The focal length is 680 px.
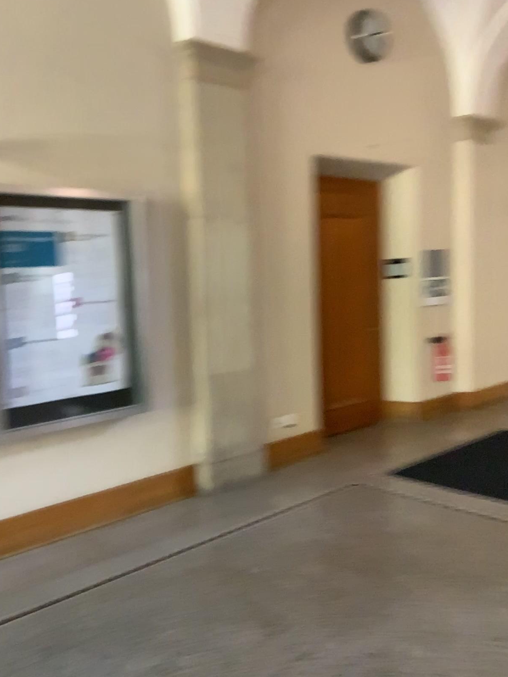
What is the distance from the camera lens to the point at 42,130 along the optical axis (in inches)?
167

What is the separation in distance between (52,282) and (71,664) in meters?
2.25

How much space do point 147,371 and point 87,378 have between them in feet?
1.77

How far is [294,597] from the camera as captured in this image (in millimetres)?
3450

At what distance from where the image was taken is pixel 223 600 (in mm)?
3438

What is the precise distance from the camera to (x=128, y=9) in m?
4.63

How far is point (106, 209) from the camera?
180 inches

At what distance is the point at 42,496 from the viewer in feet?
14.2

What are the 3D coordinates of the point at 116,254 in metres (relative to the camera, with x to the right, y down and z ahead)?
(-0.95, -0.58, 4.64)

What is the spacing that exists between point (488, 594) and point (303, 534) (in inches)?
47.4

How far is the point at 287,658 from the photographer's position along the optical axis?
9.57ft

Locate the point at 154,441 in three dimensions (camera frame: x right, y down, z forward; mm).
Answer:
(-732, 758, 4981)

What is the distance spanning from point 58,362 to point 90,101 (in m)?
1.74

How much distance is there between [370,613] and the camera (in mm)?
3276

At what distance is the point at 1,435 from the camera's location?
13.4ft

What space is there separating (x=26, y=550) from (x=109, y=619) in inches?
44.7

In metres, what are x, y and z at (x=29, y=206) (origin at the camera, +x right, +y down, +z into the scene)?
(-1.38, -0.81, 4.15)

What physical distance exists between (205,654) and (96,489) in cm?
190
